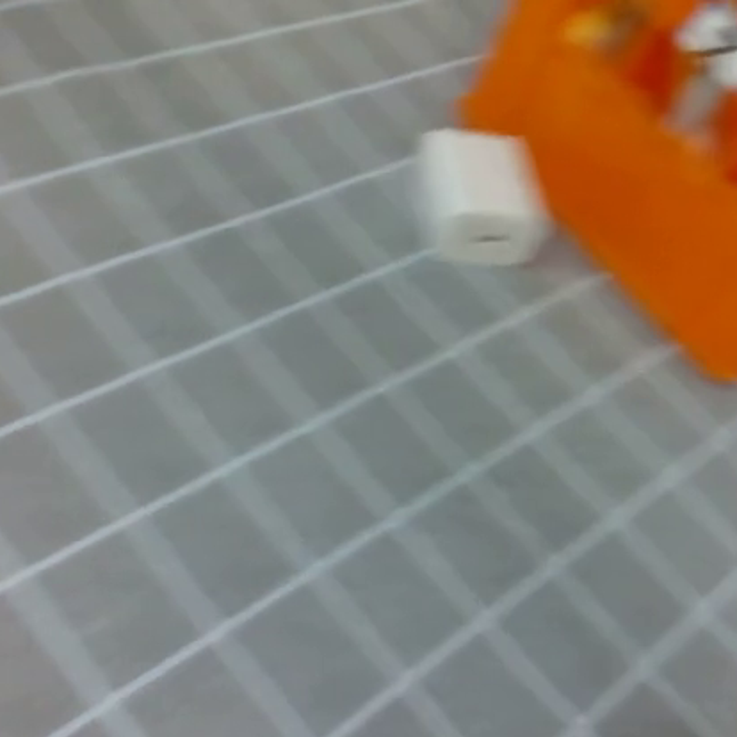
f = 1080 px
**Estimate depth: the white cube at pixel column 483, row 209.**
0.465 m

**The white cube at pixel column 483, row 209 width?**
0.053 m

